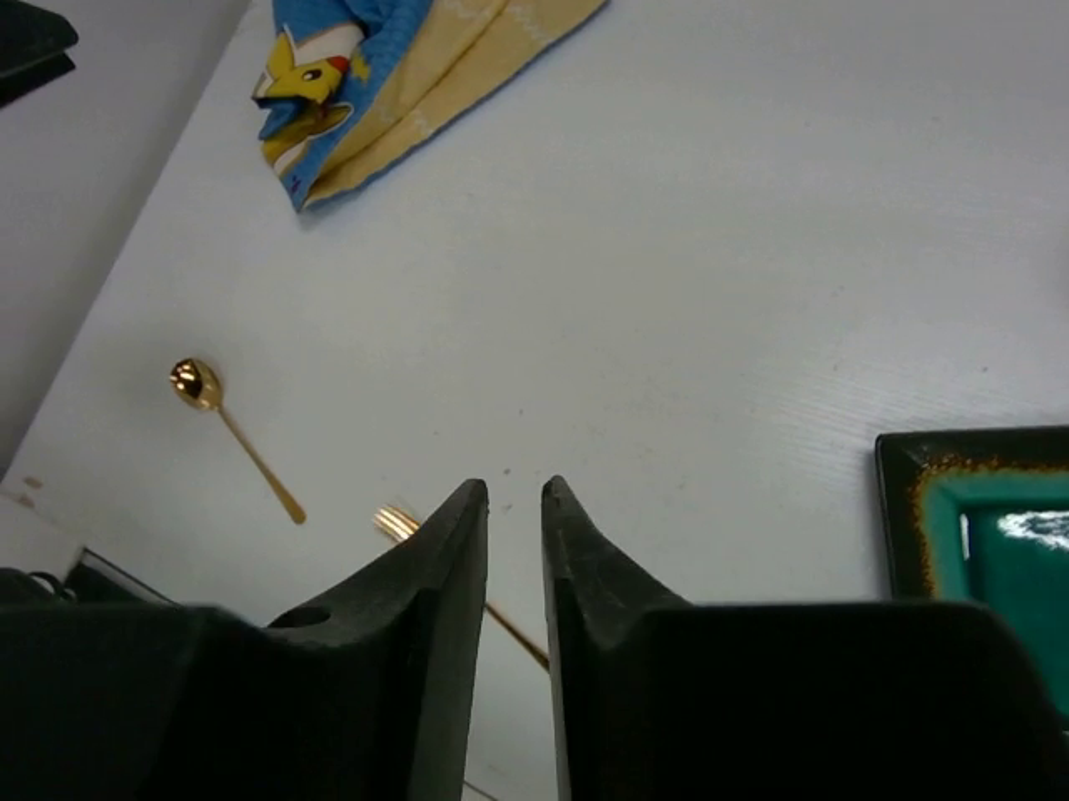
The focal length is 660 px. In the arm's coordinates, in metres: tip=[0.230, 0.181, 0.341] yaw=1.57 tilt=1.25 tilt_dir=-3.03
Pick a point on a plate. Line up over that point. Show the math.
Plate: at (986, 534)
Spot straight below the gripper: (687, 596)
Error right in the image ~ 0.175 m
Error up in the image ~ 0.027 m
Image right, in the arm's axes = (cos(yaw), sin(yaw)) = (cos(1.57), sin(1.57)) = (0.001, 1.000)
Image up, in the arm's axes = (-sin(yaw), cos(yaw)) = (-1.000, 0.001)
Move = error right * image right + error up * image up = 0.175 * (0.001, 1.000) + 0.027 * (-1.000, 0.001) = (-0.027, 0.175) m
Goal = tip + move = (0.230, 0.181) + (-0.027, 0.175) = (0.203, 0.356) m
Length of the move = sqrt((-0.027)**2 + 0.175**2) = 0.177 m
Lined up already (within 0.02 m)? 0.177 >= 0.02, so no
